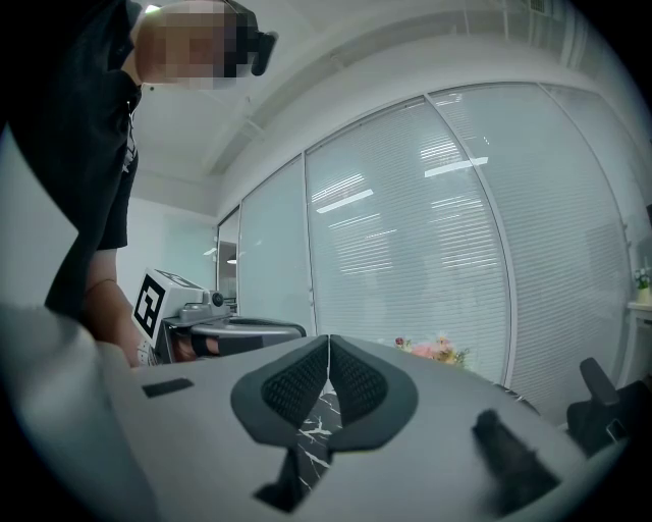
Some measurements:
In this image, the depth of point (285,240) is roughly 1.22 metres.
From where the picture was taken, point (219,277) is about 2.11 metres away.
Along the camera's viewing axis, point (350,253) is 0.91 metres out.
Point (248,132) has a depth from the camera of 1.68 metres.
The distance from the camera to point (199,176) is 2.12 metres.
